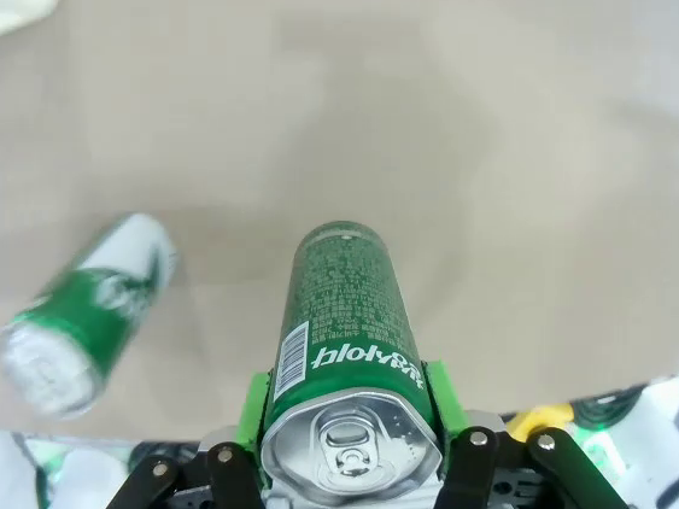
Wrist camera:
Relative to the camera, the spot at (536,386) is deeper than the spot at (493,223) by 6.3 centimeters.
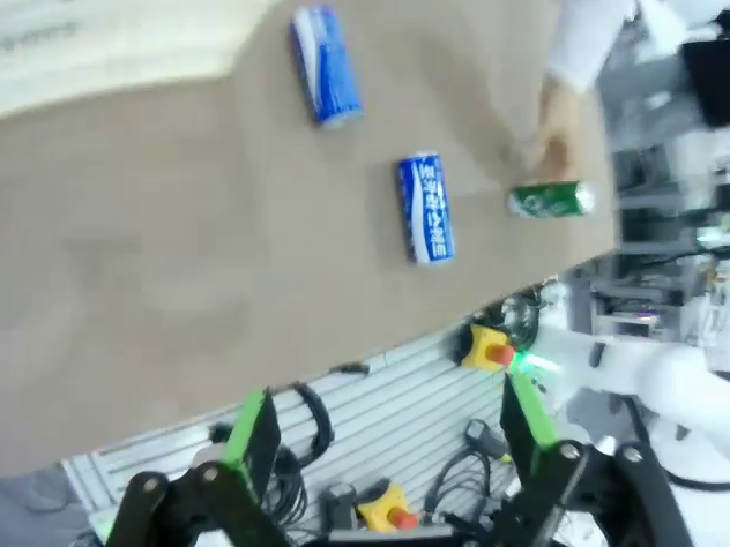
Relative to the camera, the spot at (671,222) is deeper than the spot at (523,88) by 154.8 centimeters.
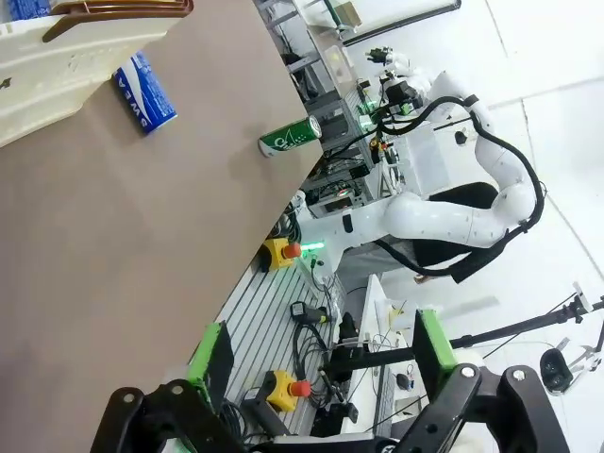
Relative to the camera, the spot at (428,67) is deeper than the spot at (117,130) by 319.9 centimeters.
